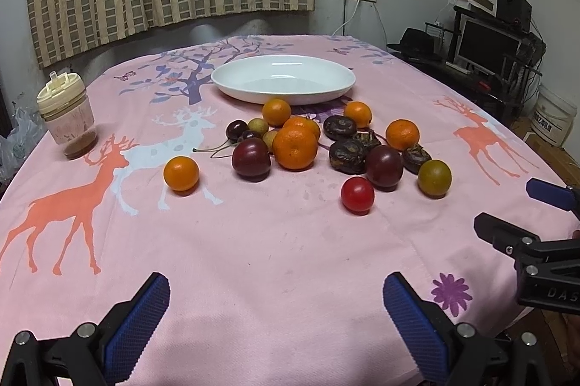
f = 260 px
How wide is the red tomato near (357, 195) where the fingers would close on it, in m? around 0.031 metres
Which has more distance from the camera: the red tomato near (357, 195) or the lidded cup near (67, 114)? the lidded cup
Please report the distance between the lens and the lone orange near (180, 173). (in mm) around 237 millimetres
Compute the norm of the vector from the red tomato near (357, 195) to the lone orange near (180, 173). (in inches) around 6.4 inches
